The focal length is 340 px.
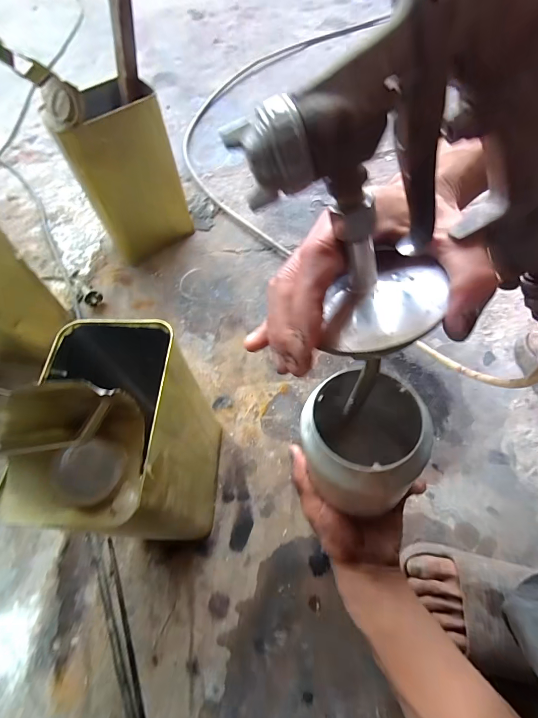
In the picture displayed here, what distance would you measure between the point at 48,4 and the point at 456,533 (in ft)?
6.924

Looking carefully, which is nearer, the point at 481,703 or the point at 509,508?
the point at 481,703

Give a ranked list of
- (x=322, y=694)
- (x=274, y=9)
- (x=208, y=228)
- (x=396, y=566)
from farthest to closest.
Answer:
(x=274, y=9), (x=208, y=228), (x=322, y=694), (x=396, y=566)

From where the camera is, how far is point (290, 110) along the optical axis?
121mm

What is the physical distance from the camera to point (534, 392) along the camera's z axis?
54.6cm

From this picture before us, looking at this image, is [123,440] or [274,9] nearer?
[123,440]

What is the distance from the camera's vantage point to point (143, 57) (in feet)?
3.614

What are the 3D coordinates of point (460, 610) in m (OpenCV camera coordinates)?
(0.216, 0.283, 0.383)

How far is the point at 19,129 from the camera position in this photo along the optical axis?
98.6 centimetres

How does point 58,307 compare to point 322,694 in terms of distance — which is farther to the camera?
point 58,307

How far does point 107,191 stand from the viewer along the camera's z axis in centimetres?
58.6

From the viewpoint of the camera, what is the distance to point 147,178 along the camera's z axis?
620 mm

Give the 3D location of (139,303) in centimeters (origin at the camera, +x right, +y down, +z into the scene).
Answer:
(-25.2, -10.7, 66.1)

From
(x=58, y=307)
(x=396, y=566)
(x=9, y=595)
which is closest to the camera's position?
(x=396, y=566)

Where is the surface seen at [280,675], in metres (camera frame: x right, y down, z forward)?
(0.013, 0.360, 0.386)

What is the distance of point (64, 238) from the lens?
76.1 cm

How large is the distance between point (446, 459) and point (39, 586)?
57.6cm

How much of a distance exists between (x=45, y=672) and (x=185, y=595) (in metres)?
0.172

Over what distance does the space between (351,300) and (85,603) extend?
500 millimetres

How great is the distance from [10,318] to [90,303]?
0.506ft

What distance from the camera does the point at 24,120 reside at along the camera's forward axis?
993 mm

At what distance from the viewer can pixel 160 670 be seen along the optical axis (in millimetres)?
390

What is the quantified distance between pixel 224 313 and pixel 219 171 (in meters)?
0.480
